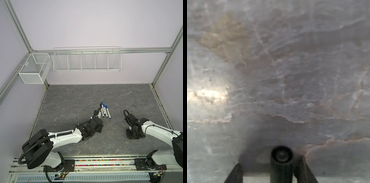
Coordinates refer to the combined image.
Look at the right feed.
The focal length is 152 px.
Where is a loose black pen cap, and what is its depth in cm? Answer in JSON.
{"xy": [281, 178], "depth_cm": 9.0}
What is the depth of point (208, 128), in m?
0.085
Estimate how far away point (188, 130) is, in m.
0.085
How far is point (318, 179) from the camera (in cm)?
9.9
